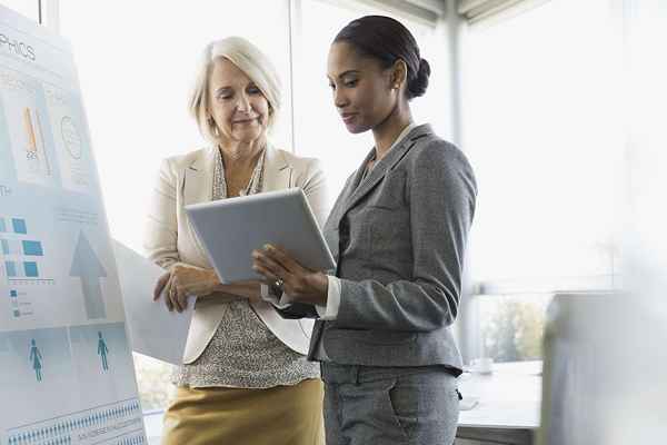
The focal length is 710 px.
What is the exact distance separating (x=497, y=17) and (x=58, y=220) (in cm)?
354

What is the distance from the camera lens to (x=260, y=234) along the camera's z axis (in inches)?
52.4

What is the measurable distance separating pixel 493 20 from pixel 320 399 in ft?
10.7

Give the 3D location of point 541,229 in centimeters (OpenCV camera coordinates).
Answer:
(117, 4, 398)

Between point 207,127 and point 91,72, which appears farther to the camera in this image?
point 91,72

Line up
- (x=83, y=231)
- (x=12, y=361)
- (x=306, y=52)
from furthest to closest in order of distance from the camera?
(x=306, y=52), (x=83, y=231), (x=12, y=361)

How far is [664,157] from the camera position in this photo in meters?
0.87

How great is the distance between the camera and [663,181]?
0.77m

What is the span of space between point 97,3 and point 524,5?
246 centimetres

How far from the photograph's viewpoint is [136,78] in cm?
304

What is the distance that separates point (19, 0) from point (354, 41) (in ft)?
5.94

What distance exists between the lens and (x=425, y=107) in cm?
445

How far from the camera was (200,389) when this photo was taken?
5.60 ft

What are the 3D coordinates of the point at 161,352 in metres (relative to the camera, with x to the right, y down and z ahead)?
(-0.39, 0.30, 1.62)

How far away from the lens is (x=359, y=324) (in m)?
1.25

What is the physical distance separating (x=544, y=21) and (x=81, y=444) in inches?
142

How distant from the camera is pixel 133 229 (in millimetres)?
2918

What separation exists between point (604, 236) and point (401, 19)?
1765 millimetres

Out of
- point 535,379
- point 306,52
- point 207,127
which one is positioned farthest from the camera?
point 306,52

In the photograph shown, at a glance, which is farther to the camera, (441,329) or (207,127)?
(207,127)

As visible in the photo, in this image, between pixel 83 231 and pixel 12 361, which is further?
pixel 83 231

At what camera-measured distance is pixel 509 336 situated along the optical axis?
4219 mm

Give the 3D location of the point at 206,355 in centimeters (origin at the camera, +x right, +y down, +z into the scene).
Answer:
(-31, 32, 171)
